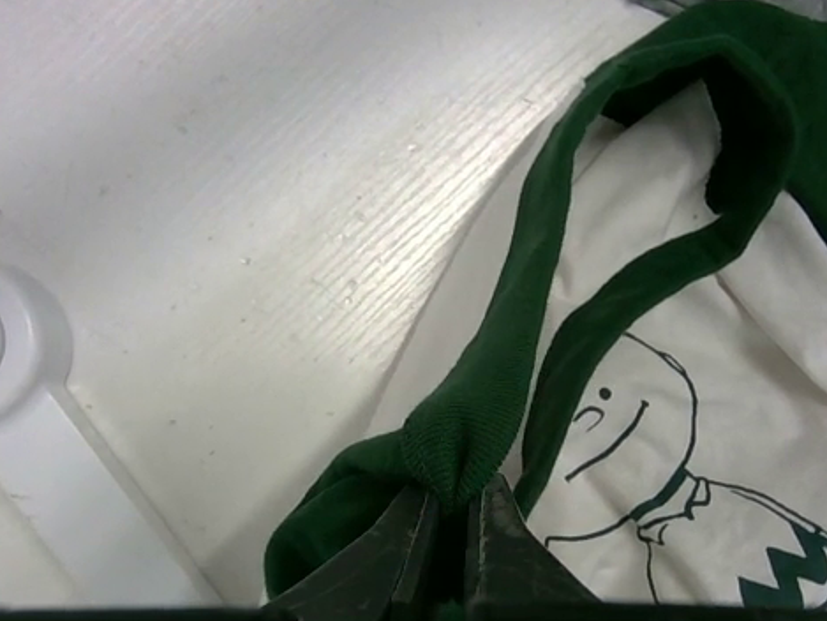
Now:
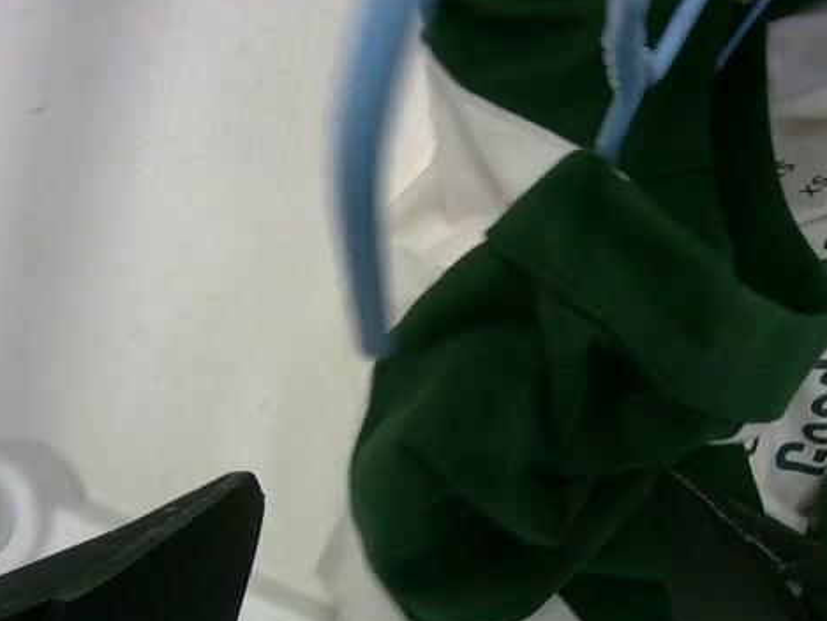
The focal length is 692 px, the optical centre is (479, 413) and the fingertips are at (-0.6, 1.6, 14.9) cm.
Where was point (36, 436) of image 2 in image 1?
[55, 291]
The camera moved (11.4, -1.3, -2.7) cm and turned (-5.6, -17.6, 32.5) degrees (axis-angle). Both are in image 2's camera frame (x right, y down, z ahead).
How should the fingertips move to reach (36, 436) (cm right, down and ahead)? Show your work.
In image 1: (55, 291)
Lens distortion: small
With the camera's turn undone = (55, 291) rotated by (5.6, 17.6, -32.5) degrees = (281, 408)
Shift in x = 281 - 36 = 245 px
Pixels from centre = 281 - 479 = -198 px
Depth = (focal length * move right - pixels from centre * move ahead) / shift = (692 * 11.4 - (-198) * (-2.7)) / 245 = (7888.8 - 534.6) / 245 = 7354.2 / 245 = 30.0 cm
Right of the camera: about -19.5 cm
Down from the camera: about 1.0 cm
Offset = (right, down, depth) - fingertips = (-19.5, 1.0, 30.0) - (-0.6, 1.6, 14.9) = (-18.9, -0.6, 15.1) cm
Would the fingertips close on that exact spot? no
